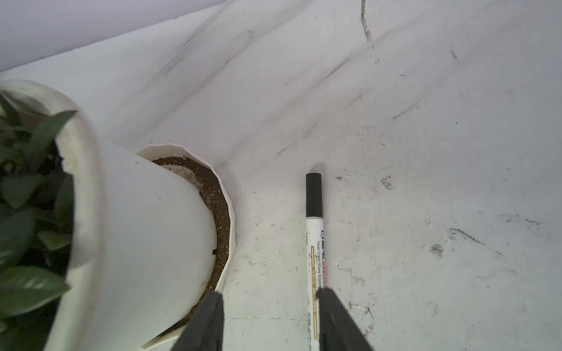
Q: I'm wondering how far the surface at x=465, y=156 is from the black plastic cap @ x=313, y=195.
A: 11.8 centimeters
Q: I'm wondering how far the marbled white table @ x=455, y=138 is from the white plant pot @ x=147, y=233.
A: 22.6 centimeters
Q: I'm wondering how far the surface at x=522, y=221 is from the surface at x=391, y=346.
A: 12.1 centimeters
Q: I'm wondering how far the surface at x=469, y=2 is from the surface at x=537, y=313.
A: 23.0 centimeters
